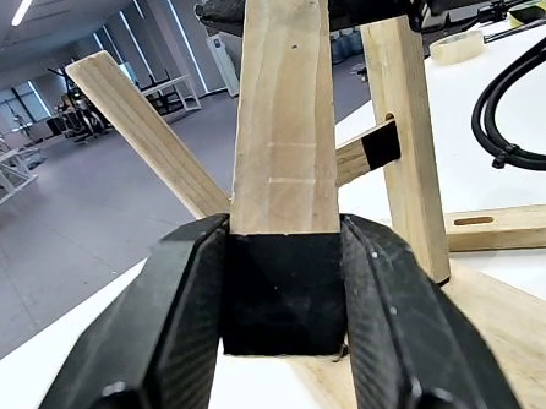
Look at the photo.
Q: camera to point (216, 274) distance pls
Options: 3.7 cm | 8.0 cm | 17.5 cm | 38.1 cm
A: 8.0 cm
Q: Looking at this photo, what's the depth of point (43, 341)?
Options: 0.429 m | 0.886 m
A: 0.429 m
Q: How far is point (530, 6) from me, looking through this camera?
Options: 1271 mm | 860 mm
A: 860 mm
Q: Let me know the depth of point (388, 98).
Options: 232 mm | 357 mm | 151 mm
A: 232 mm
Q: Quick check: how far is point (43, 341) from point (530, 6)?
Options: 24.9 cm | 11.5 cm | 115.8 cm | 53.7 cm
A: 115.8 cm
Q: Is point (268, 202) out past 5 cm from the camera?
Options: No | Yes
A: Yes
